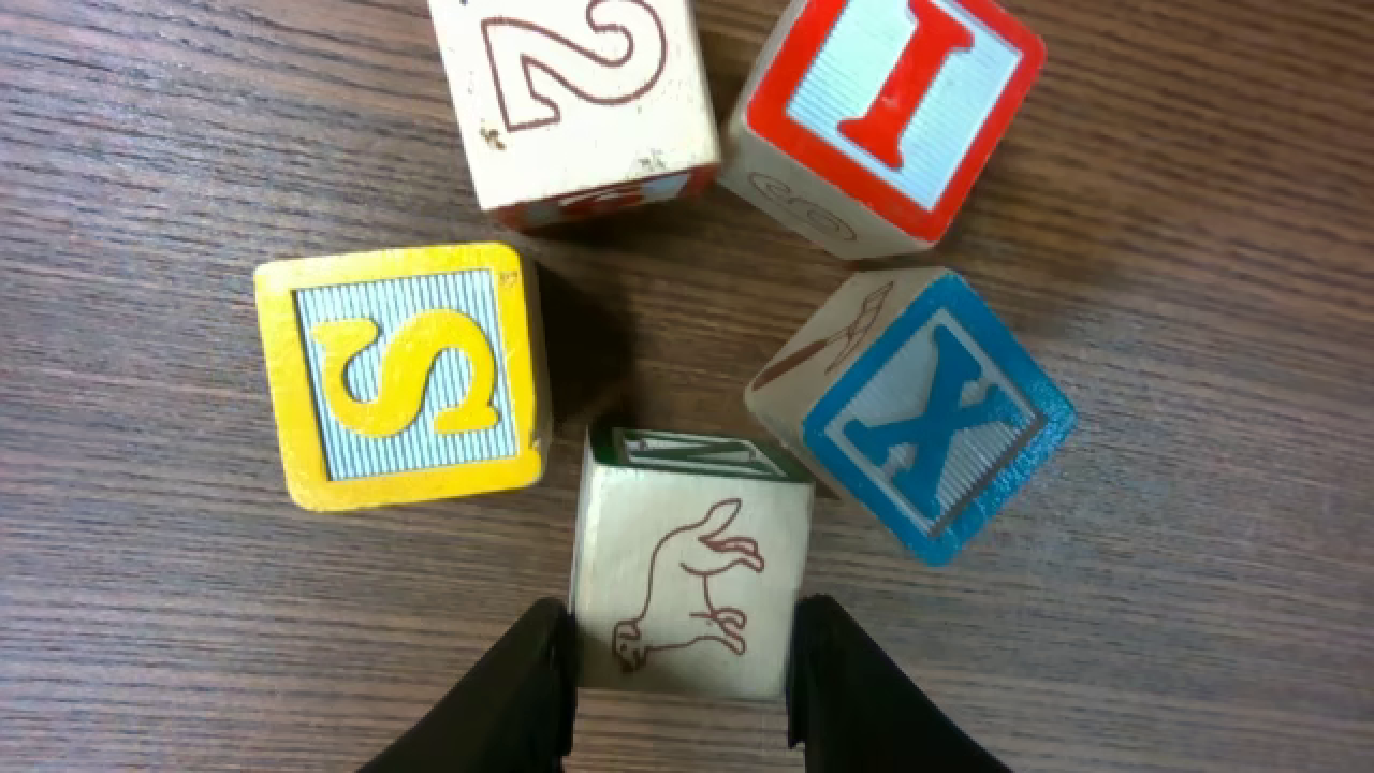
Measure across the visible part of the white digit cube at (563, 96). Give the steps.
Physical span ≈ 2.8 cm
Edge pixels: (460, 118), (702, 68)
Span in pixels = sqrt((702 - 460)^2 + (118 - 68)^2) = 247 px
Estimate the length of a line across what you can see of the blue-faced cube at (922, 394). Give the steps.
Physical span ≈ 3.1 cm
Edge pixels: (833, 488), (997, 318)
Span in pixels = sqrt((997 - 833)^2 + (488 - 318)^2) = 236 px
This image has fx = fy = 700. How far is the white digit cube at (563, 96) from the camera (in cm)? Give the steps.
Depth = focal length * physical span / span in pixels = 700 * 2.8 / 247 = 7.9 cm
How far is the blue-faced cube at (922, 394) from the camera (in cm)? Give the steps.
Depth = focal length * physical span / span in pixels = 700 * 3.1 / 236 = 9.2 cm
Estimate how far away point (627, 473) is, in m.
0.09
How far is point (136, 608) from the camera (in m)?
0.11
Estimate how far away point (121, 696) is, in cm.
11.0
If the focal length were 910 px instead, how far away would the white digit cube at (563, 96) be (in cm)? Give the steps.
Depth = focal length * physical span / span in pixels = 910 * 2.8 / 247 = 10.3 cm
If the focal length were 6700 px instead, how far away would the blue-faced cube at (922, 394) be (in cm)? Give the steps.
Depth = focal length * physical span / span in pixels = 6700 * 3.1 / 236 = 88.0 cm
